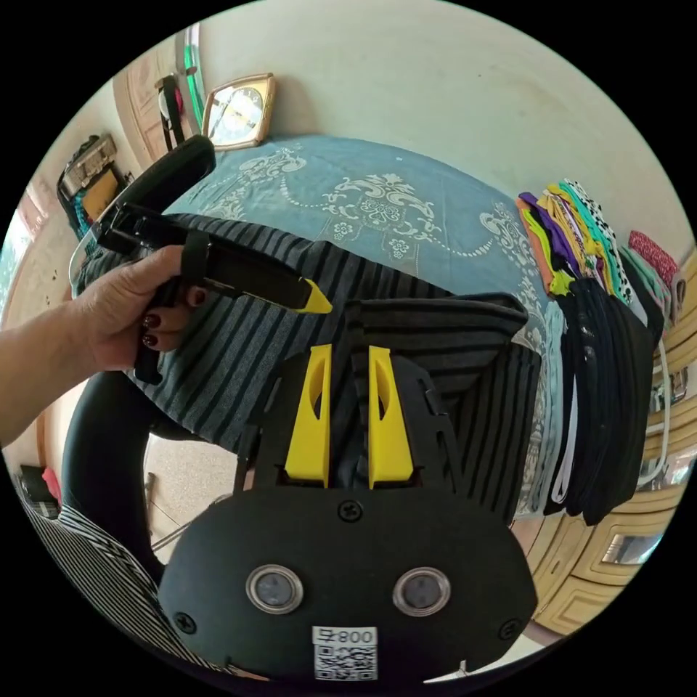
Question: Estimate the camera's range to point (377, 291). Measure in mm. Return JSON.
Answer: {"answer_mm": 312}

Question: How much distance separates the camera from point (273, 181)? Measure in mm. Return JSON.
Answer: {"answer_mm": 441}

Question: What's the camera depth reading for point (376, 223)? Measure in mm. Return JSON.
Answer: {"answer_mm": 403}

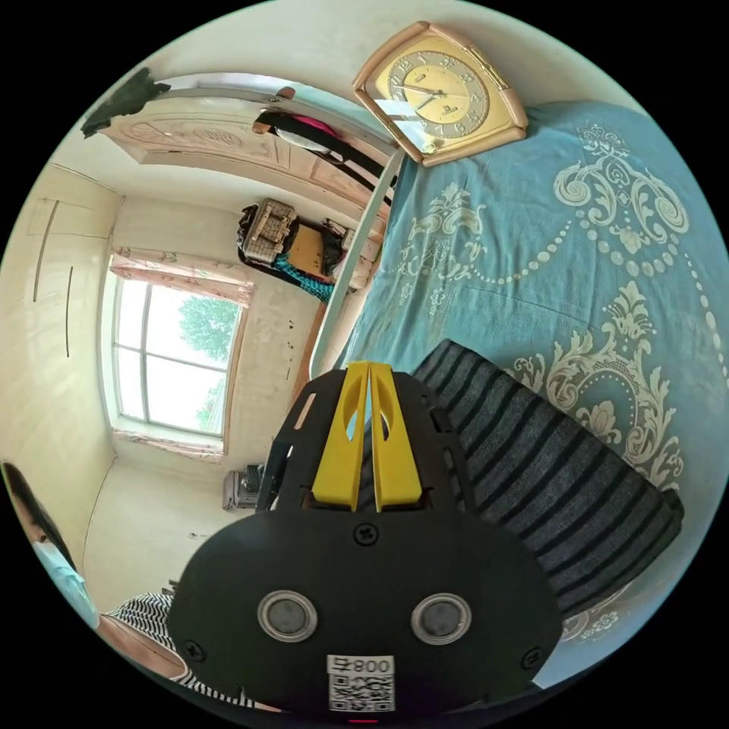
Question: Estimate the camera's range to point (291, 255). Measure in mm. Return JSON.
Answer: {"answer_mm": 1810}

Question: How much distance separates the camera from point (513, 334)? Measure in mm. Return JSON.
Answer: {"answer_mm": 273}

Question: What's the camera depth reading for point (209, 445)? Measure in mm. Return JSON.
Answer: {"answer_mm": 2922}

